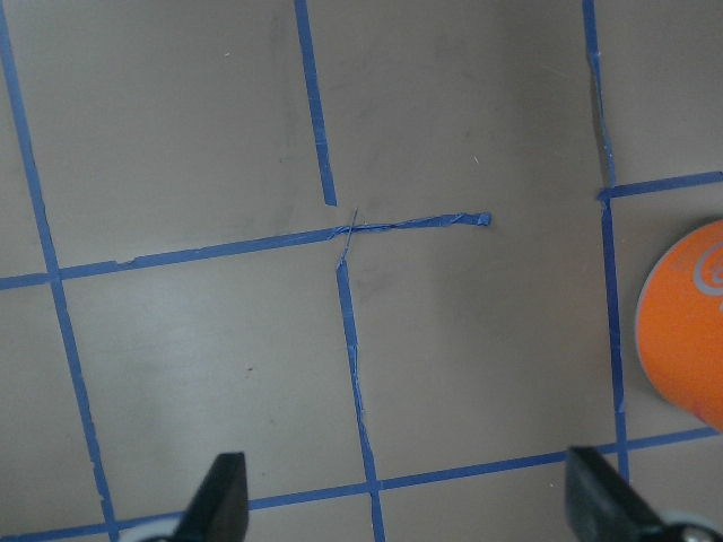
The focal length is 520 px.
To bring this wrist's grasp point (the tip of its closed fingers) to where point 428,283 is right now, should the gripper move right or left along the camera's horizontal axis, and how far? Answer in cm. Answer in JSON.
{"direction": "right", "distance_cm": 4.6}

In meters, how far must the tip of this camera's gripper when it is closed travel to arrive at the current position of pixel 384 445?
0.339

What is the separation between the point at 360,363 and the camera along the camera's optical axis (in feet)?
1.548

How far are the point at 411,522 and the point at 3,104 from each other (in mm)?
512

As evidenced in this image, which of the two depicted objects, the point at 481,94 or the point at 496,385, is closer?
the point at 481,94

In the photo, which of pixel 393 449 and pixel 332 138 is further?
pixel 393 449

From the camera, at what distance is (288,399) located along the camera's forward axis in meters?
0.474

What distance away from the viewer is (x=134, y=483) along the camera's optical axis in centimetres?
47.9

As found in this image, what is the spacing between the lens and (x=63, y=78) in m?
0.429

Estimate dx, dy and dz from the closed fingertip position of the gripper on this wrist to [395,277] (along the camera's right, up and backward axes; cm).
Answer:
(1.7, 5.4, -30.2)

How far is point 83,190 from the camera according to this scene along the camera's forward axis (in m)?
0.442

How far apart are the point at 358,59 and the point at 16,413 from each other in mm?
432

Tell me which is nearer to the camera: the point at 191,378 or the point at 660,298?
the point at 660,298

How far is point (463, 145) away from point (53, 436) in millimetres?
447

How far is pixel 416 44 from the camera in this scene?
43.6 centimetres

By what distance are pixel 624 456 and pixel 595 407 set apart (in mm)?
59

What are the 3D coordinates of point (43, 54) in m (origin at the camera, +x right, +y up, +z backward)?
(-0.261, 0.178, -0.425)

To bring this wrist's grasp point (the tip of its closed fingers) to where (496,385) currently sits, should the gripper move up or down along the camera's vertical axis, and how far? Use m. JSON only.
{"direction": "down", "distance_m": 0.045}

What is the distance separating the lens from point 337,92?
1.438ft

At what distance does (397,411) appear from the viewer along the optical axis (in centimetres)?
48.0

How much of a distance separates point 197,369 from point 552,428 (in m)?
0.330

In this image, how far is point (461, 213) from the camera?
457mm

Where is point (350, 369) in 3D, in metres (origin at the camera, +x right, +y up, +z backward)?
(-0.011, -0.087, -0.472)

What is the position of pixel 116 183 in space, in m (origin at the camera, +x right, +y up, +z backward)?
(-0.208, 0.076, -0.442)

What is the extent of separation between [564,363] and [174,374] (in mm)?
352
